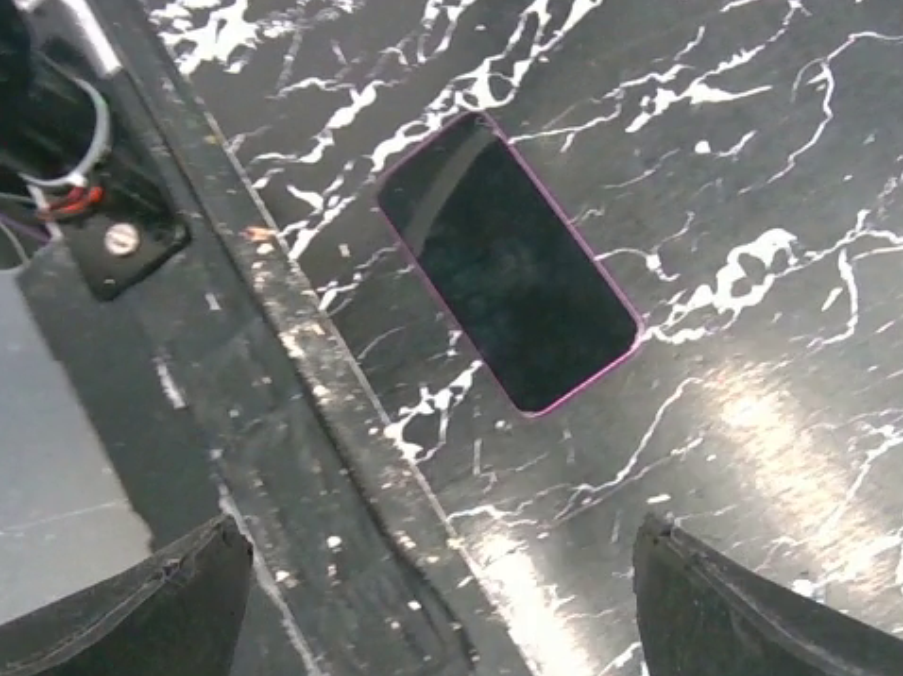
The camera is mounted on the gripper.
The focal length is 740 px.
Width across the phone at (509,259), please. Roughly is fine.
~0.07 meters.

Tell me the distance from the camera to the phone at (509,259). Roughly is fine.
~0.36 meters.

